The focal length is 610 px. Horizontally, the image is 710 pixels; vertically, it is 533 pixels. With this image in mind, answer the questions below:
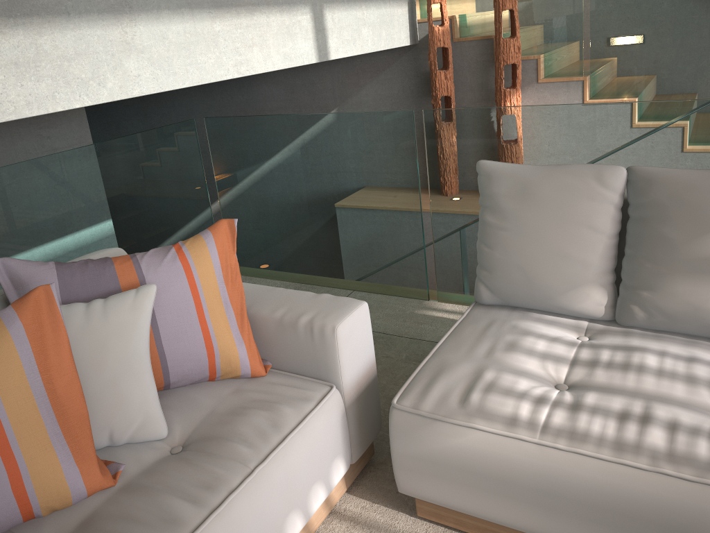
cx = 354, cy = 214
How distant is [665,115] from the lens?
2342 mm

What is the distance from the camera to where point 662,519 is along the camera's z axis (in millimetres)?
1337

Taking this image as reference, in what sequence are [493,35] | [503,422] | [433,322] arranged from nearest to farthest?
[503,422]
[433,322]
[493,35]

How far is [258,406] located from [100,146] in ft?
6.10

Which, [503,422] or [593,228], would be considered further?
[593,228]

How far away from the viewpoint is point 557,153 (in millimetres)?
2592

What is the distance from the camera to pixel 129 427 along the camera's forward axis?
1581 millimetres

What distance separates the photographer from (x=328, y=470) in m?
1.72

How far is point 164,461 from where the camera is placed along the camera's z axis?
153cm

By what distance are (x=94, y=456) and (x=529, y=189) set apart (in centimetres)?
146

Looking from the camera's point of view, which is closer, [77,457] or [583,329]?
[77,457]

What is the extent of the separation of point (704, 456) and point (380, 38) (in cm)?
354

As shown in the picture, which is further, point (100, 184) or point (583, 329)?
point (100, 184)

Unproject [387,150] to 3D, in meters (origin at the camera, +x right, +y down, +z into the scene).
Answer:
(0.16, -0.32, 3.00)

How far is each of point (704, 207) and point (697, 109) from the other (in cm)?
70

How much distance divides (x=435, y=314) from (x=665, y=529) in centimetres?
169

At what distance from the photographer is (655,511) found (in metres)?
1.34

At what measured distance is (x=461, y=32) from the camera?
15.7 ft

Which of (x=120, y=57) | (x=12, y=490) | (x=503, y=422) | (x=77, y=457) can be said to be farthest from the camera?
(x=120, y=57)

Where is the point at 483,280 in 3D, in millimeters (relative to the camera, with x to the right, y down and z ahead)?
(444, 224, 2114)

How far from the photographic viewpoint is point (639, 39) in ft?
13.7

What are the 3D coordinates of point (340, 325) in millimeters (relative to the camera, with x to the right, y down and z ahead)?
(-43, 318, 1760)

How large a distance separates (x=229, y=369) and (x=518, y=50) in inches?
135
